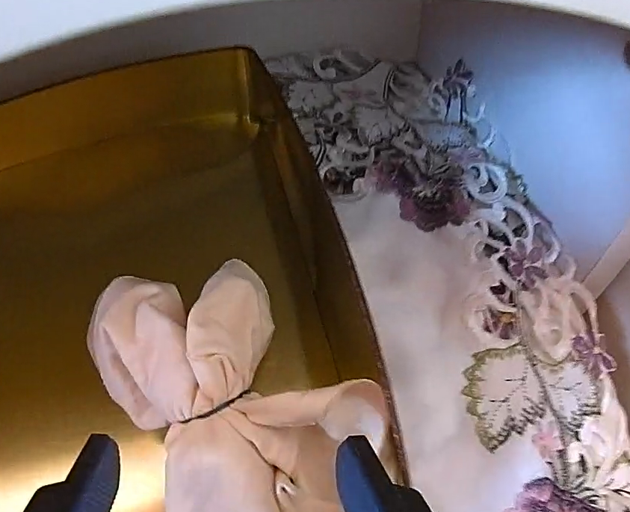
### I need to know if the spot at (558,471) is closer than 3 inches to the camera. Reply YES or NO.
NO.

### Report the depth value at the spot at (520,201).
7.9 inches.

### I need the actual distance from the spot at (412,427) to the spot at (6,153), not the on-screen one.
10.2 inches.

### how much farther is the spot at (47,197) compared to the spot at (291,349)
2.0 inches.

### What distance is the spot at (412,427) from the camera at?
5.8 inches.

